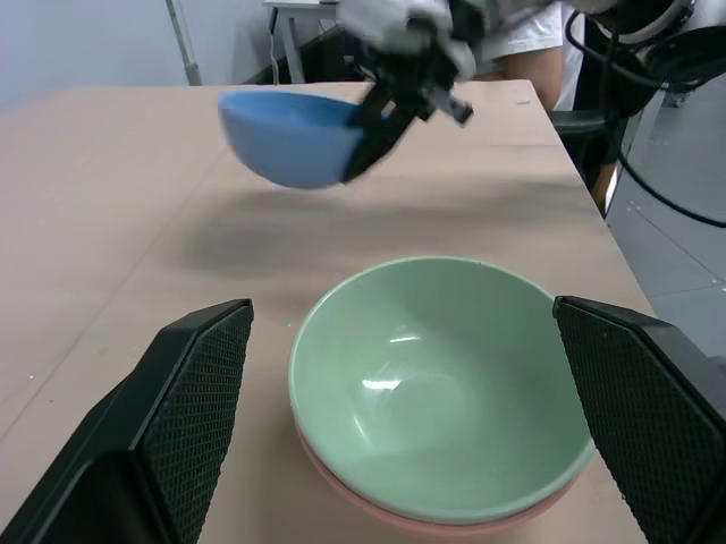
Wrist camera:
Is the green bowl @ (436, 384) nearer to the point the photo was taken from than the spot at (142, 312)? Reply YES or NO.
YES
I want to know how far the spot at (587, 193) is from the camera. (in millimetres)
429 millimetres
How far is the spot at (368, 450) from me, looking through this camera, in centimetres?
21.7 centimetres
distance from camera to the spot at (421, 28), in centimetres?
26.9 centimetres
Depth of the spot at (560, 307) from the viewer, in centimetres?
10.0 centimetres
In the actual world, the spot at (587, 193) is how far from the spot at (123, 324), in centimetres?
42.2 centimetres
